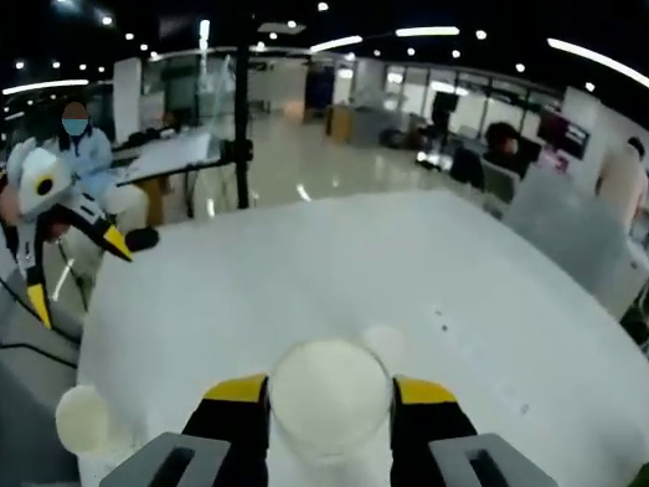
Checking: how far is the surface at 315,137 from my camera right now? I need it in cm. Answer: 496.2 cm.
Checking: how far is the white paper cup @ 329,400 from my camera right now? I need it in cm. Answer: 9.3 cm.
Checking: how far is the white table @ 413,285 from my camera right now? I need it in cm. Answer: 47.5 cm.
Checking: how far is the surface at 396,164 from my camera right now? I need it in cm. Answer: 435.2 cm.
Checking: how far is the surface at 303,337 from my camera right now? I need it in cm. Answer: 35.6 cm.
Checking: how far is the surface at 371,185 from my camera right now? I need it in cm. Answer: 337.7 cm.
